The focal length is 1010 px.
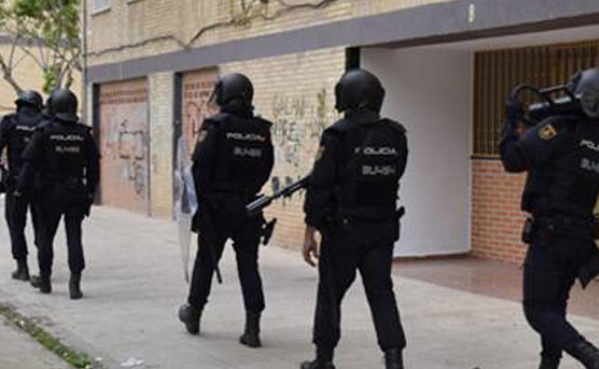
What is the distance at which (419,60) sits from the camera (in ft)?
38.0

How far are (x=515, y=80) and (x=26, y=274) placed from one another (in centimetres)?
567

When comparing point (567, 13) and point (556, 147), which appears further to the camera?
point (567, 13)

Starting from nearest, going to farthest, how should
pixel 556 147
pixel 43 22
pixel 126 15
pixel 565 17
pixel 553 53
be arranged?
pixel 556 147 → pixel 565 17 → pixel 553 53 → pixel 126 15 → pixel 43 22

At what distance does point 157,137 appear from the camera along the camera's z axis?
17216mm

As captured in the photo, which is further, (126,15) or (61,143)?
(126,15)

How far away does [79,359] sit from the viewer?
7041 mm

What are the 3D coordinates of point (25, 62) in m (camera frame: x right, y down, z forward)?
(-9.59, -4.28, 35.49)

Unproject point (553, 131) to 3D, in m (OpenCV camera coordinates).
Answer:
(1.35, -0.28, 5.38)

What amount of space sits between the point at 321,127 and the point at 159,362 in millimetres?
5633

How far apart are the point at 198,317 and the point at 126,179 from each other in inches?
461

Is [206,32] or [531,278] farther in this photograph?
[206,32]

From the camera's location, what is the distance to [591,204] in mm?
5446

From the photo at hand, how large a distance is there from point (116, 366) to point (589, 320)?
12.4ft

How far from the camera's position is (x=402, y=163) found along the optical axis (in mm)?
5852

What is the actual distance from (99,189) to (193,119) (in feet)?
16.4

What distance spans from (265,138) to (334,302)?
1578mm

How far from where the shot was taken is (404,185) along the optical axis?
11467 mm

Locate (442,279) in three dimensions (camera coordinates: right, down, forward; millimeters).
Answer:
(1472, 974, 10431)

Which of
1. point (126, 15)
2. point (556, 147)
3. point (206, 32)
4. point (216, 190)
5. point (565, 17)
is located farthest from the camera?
point (126, 15)

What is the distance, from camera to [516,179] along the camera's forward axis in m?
11.1

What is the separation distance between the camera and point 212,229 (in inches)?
280

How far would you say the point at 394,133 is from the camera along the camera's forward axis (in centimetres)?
583
